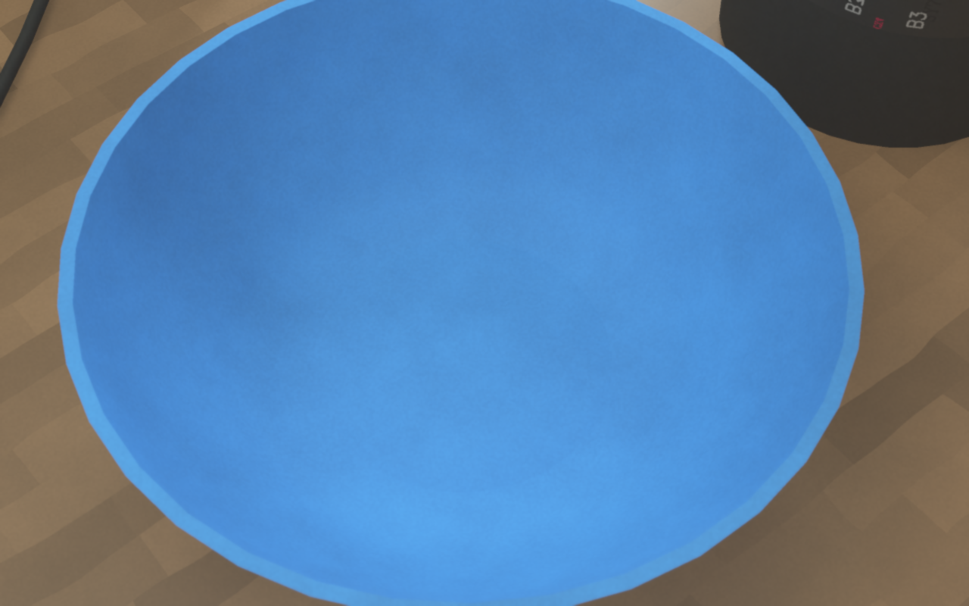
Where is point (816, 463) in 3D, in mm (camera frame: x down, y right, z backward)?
(36, 75, -320)

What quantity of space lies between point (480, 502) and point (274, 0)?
170mm

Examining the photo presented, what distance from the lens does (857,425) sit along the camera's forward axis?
326 millimetres

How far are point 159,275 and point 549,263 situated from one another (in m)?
0.093

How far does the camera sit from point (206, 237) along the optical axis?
1.074ft

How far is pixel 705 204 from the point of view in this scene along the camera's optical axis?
1.090 feet

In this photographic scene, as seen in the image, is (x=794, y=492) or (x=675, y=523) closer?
(x=675, y=523)

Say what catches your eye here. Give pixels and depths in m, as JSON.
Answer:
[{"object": "bowl", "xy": [460, 297], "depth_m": 0.340}]

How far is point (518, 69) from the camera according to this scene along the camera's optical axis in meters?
0.348

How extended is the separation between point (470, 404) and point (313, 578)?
0.256 feet

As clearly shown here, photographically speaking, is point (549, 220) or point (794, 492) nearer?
point (794, 492)

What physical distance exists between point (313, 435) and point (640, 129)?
107mm

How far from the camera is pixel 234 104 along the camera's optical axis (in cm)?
33.1

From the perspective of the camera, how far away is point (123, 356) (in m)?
0.293

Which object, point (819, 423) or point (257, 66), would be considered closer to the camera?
point (819, 423)

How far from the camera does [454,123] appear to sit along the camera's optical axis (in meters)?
0.353

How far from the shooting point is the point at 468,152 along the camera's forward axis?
354 millimetres

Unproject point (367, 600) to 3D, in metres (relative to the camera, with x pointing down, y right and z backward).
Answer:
(0.052, -0.020, -0.248)
